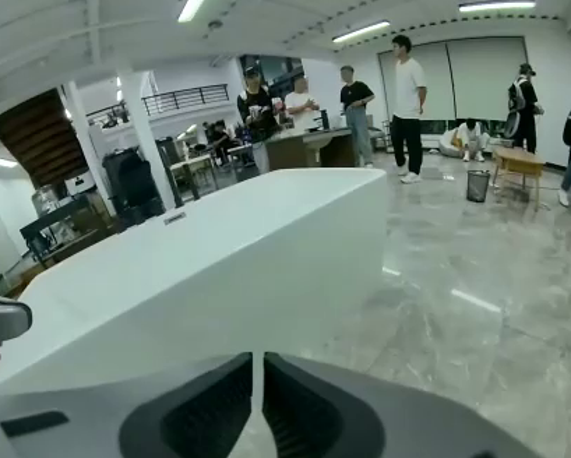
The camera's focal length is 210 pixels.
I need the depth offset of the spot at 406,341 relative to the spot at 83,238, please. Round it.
-1.5 meters.

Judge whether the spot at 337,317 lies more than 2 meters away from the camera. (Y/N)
N.

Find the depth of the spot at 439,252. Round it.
1.2 meters.

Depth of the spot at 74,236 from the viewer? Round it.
2.2 meters.

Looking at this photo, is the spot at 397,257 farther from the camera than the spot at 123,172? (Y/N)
N.

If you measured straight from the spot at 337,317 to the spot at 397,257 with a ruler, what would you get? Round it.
0.7 meters.

